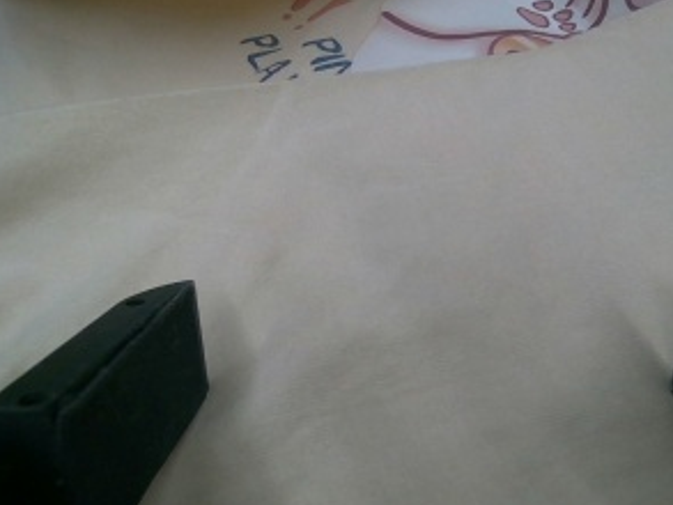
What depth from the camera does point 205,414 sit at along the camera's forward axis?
98 mm

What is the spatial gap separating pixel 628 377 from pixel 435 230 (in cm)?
5.3

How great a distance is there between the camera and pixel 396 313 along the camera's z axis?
0.355ft

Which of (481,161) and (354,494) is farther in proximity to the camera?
(481,161)

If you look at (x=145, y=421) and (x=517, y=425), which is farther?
(x=517, y=425)

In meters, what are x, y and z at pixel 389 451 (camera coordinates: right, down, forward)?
(0.010, 0.038, 0.095)

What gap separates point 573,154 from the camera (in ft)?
0.414

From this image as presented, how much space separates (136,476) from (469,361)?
2.53 inches

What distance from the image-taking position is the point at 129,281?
118 mm

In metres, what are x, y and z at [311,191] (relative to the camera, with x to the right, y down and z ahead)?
(-0.006, -0.015, 0.126)

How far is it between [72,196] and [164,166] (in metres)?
0.024

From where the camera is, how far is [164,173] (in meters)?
0.135

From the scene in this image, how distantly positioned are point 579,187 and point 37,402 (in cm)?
11.8

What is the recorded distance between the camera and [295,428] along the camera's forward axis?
9.9cm

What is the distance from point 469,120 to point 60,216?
0.108 meters

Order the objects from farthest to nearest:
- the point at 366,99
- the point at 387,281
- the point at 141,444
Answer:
the point at 366,99 > the point at 387,281 > the point at 141,444

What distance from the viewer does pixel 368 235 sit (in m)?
0.119

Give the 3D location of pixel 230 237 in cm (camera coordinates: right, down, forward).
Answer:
(-2.5, -0.3, 12.3)

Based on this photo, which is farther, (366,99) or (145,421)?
(366,99)

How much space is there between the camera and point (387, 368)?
103 millimetres

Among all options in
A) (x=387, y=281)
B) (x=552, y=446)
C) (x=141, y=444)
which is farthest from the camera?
(x=387, y=281)

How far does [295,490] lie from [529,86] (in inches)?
4.80

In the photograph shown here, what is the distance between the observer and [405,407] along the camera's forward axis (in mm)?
98
